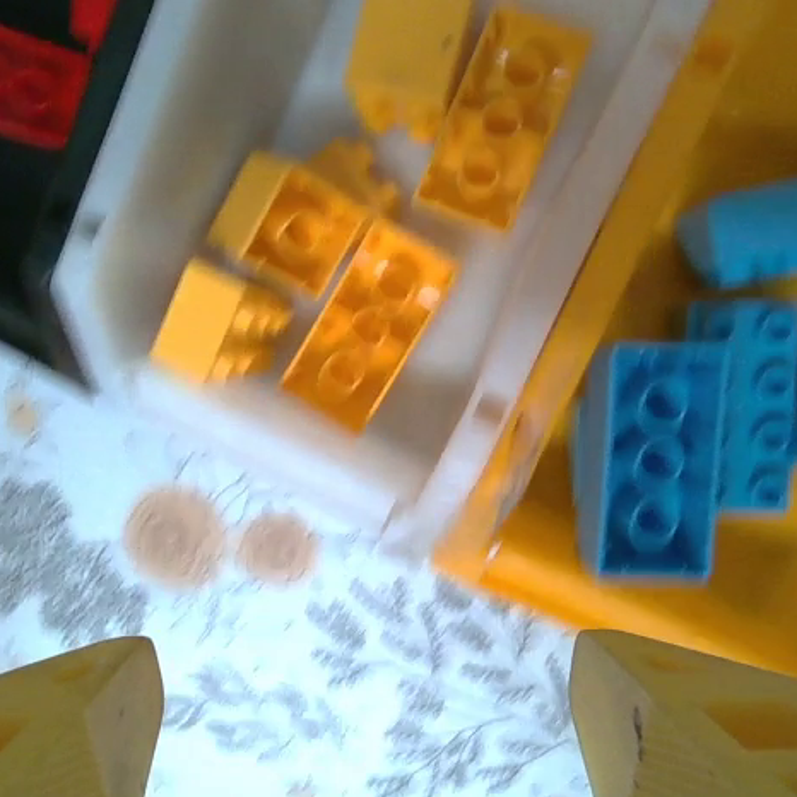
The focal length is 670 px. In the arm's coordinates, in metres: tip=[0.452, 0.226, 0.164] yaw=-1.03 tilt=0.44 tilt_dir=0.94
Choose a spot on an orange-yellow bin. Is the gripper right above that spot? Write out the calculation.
Orange-yellow bin: at (784, 93)
Going straight down, the gripper lands at: (421, 524)
Gap right in the picture ≈ 0.101 m
Gap up in the picture ≈ 0.119 m
Picture right, in the arm's axes = (cos(yaw), sin(yaw)) = (cos(-1.03), sin(-1.03)) = (0.515, -0.857)
Picture up, in the arm's axes = (-sin(yaw), cos(yaw)) = (0.857, 0.515)
Move = gap right × picture right + gap up × picture up = 0.101 × (0.515, -0.857) + 0.119 × (0.857, 0.515) = (0.154, -0.025) m
Goal = tip + move = (0.452, 0.226) + (0.154, -0.025) = (0.606, 0.201) m
Distance to move = √(0.154² + (-0.025)²) = 0.156 m
Lined up (within 0.02 m)? 0.156 ≥ 0.02, so no
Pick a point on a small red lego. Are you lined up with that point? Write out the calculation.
Small red lego: at (0, 81)
Going straight down, the gripper lands at: (421, 524)
Gap right in the picture ≈ -0.147 m
Gap up in the picture ≈ 0.147 m
Picture right, in the arm's axes = (cos(yaw), sin(yaw)) = (cos(-1.03), sin(-1.03)) = (0.515, -0.857)
Picture up, in the arm's axes = (-sin(yaw), cos(yaw)) = (0.857, 0.515)
Move = gap right × picture right + gap up × picture up = -0.147 × (0.515, -0.857) + 0.147 × (0.857, 0.515) = (0.050, 0.202) m
Goal = tip + move = (0.452, 0.226) + (0.050, 0.202) = (0.502, 0.428) m
Distance to move = √(0.050² + 0.202²) = 0.208 m
Lined up (within 0.02 m)? 0.208 ≥ 0.02, so no
